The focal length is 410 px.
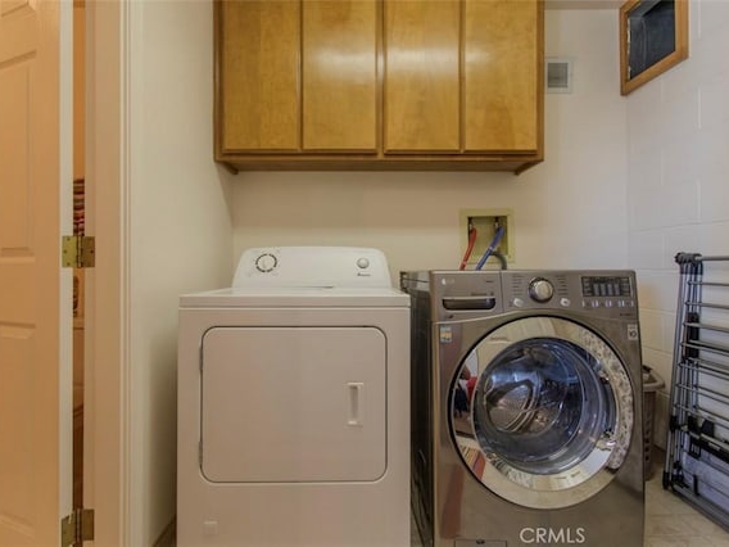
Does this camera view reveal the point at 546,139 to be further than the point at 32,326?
Yes

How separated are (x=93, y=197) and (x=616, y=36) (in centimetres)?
253

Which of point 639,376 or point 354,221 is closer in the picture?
point 639,376

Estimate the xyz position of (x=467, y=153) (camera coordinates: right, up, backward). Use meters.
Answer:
(0.46, 0.54, -1.86)

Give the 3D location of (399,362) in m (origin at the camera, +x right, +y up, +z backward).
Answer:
(0.11, -0.28, -1.28)

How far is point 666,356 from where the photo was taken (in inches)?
74.1

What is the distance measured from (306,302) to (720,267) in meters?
1.56

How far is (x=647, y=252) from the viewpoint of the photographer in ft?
6.60

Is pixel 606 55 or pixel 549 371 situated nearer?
pixel 549 371

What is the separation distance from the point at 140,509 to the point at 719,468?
78.3 inches

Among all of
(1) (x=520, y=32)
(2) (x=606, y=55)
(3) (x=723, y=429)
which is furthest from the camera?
(2) (x=606, y=55)

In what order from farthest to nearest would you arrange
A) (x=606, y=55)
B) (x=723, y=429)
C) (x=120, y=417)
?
(x=606, y=55)
(x=723, y=429)
(x=120, y=417)

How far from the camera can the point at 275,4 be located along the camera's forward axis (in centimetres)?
179

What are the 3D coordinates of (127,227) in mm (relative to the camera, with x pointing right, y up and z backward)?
(-698, 134, -1216)

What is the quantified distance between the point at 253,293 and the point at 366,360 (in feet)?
1.47

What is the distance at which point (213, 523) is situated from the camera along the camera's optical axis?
4.07 feet

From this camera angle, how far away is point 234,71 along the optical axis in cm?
181

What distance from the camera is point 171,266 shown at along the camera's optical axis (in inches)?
57.7

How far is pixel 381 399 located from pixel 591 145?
5.95 feet

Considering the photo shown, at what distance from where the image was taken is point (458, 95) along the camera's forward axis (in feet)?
5.99

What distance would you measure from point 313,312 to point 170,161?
2.50 ft

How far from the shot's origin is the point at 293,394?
126 cm

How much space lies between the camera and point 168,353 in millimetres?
1455
